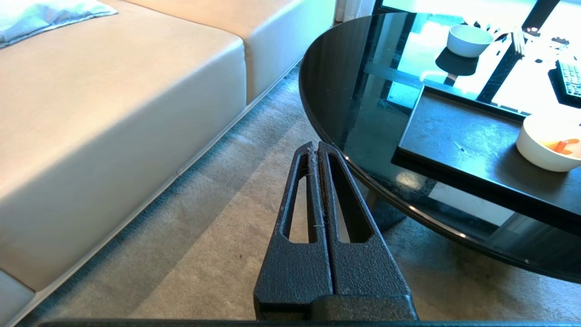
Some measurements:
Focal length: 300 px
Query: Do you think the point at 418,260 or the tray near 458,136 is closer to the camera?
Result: the tray near 458,136
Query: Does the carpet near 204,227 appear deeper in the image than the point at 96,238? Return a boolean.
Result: true
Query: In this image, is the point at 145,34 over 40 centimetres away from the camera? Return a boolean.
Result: true
